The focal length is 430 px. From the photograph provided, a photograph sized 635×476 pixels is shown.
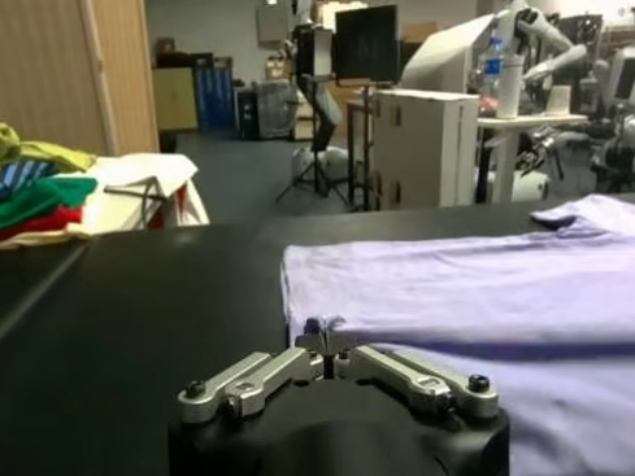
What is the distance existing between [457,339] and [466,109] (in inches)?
43.66

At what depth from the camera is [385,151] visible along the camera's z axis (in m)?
1.786

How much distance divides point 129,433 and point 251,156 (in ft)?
15.755

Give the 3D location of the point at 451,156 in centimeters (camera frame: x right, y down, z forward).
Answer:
(40.7, -24.9, 130.9)

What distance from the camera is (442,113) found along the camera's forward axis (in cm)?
126.7

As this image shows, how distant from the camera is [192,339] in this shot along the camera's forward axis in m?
0.334

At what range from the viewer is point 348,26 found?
204.8 cm

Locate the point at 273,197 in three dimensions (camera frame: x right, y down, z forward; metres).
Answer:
(-0.358, -0.325, 3.438)

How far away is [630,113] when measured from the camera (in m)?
1.558

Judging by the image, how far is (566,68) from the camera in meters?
2.462

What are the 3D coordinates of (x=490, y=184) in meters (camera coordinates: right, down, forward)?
(1.120, -0.346, 2.793)

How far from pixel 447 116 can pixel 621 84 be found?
1134 mm

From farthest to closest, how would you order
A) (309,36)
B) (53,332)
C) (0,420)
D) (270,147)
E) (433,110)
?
(270,147)
(309,36)
(433,110)
(53,332)
(0,420)

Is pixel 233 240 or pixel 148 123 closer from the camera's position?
pixel 233 240

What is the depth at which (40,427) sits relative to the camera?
254 mm

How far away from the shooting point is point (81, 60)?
1748mm

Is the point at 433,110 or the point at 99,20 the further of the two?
the point at 99,20

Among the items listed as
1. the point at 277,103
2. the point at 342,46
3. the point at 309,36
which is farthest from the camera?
the point at 277,103

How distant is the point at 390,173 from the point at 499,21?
4.731 ft

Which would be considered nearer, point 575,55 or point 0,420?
point 0,420

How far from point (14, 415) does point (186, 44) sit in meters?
7.370

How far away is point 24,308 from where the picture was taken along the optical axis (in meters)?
0.386

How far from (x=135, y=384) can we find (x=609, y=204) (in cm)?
60.3
